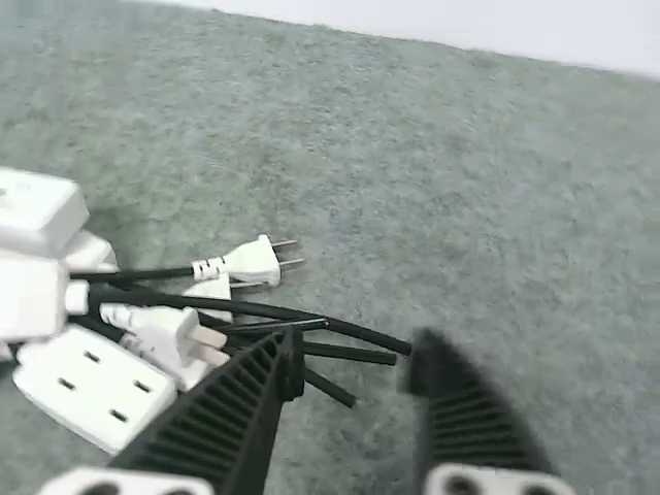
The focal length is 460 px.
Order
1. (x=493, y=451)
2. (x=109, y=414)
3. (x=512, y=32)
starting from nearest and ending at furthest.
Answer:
(x=493, y=451)
(x=109, y=414)
(x=512, y=32)

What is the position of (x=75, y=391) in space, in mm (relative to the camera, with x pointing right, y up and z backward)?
(-92, -50, -163)

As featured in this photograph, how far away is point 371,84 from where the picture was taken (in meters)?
0.32

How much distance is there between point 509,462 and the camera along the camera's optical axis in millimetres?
82

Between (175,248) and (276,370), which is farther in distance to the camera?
(175,248)

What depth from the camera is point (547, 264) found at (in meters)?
0.24

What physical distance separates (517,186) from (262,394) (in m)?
0.22

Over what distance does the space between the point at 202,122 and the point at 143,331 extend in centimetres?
14.4

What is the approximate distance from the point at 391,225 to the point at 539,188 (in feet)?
0.32

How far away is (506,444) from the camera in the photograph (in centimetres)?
8.5

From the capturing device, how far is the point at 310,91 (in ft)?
1.00

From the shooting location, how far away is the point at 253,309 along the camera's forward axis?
19.6 centimetres

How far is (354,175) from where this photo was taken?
0.26 m

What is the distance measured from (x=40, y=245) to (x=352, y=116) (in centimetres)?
18.6

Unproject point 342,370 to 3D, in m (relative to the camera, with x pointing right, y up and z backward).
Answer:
(0.001, -0.052, -0.197)

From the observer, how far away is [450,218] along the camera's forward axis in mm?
253

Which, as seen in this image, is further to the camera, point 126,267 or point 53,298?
point 126,267

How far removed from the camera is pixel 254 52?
32.3cm

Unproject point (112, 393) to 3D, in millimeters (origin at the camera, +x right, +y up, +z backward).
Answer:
(-80, -51, -164)

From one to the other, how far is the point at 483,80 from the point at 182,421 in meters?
0.32

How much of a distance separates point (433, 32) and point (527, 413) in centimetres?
29.6

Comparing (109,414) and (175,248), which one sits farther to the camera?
(175,248)

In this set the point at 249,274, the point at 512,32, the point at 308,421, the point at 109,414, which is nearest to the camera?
the point at 109,414
